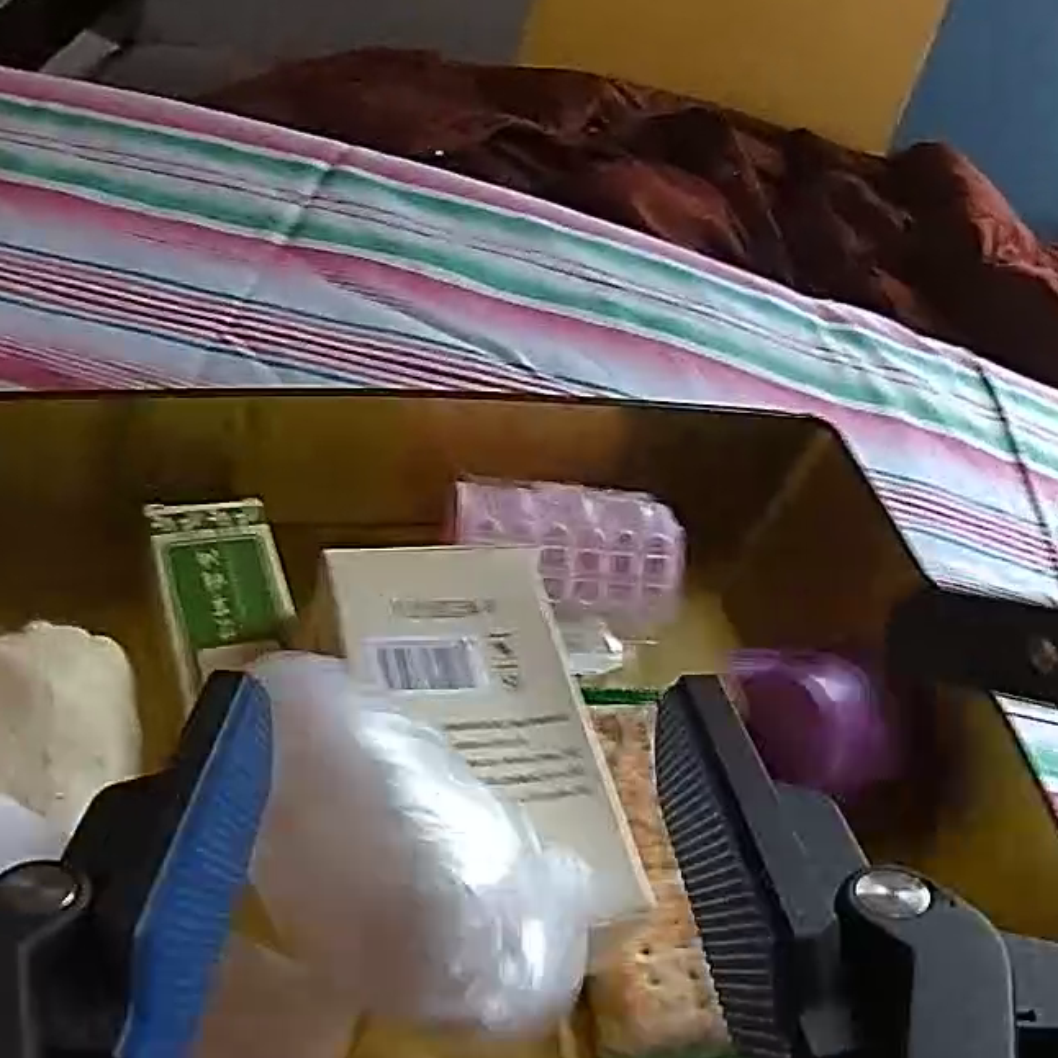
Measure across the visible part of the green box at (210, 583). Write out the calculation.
True span ~ 3.1 cm
Edge pixels: (160, 597), (282, 565)
Span in pixels = sqrt((282 - 160)**2 + (597 - 565)**2) = 126 px
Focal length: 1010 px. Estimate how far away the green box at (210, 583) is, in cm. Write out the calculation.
Distance from the camera = focal length * true span / span in pixels = 1010 * 3.1 / 126 = 24.8 cm
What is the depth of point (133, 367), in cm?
32.7
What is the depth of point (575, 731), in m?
0.21
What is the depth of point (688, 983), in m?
0.20
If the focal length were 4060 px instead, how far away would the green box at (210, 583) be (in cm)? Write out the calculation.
Distance from the camera = focal length * true span / span in pixels = 4060 * 3.1 / 126 = 99.9 cm
